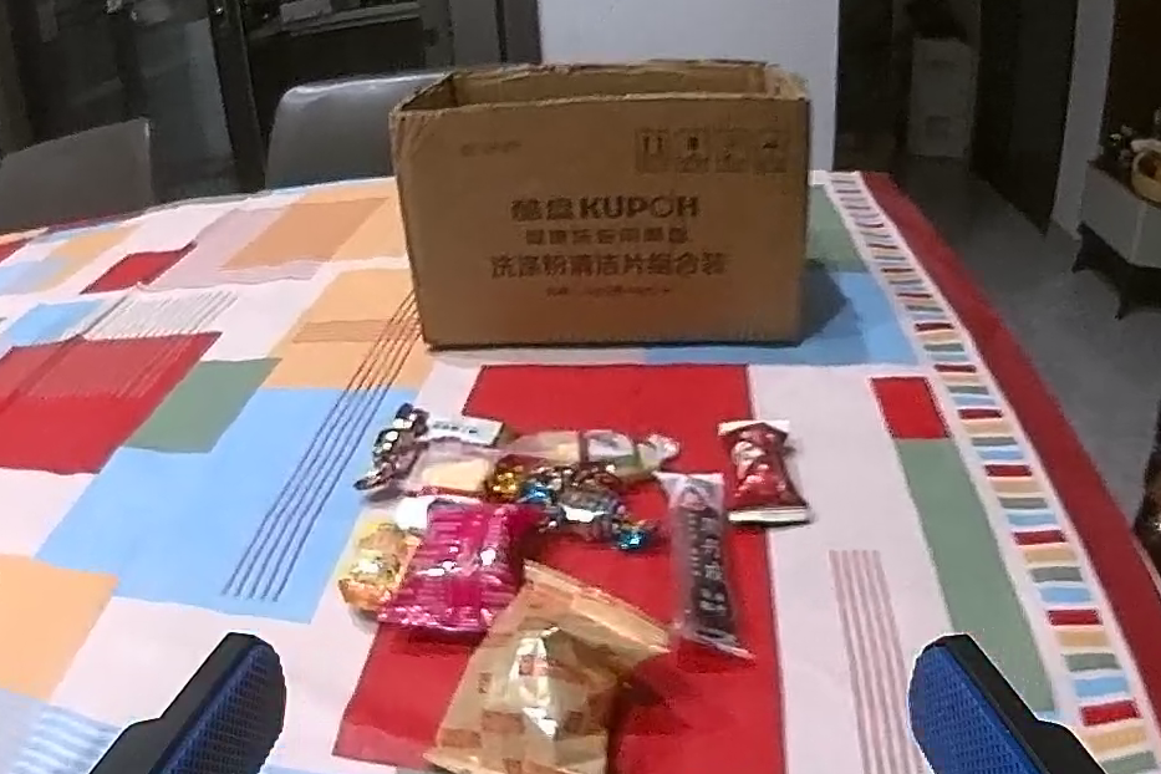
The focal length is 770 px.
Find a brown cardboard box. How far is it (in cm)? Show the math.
Position in the image: (569, 202)
Edge pixels: (402, 206), (806, 199)
Size in pixels = √((806 - 402)² + (206 - 199)²) = 404 px
Physical size ≈ 22.6 cm
Depth = focal length · physical size / size in pixels = 770 · 22.6 / 404 = 43.1 cm
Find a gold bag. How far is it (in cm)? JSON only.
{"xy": [526, 724], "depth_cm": 21.8}
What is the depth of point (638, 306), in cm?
44.4
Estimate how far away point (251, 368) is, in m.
0.469
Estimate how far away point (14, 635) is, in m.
0.277
